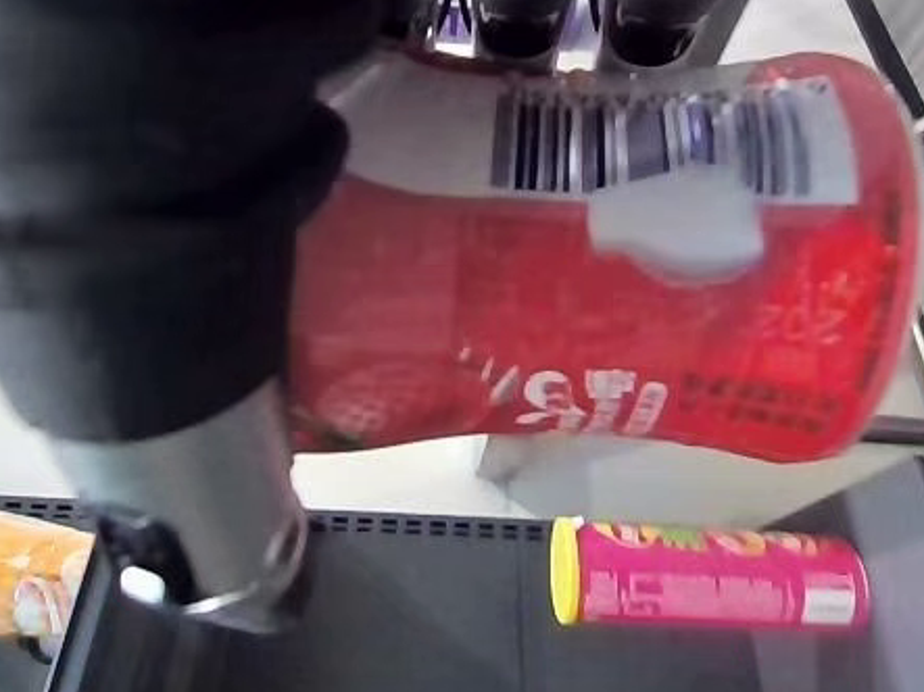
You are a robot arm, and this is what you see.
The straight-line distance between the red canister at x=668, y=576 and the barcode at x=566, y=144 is 18.6 in.
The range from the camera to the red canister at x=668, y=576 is 18.2 in.
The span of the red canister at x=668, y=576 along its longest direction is 9.1 in.
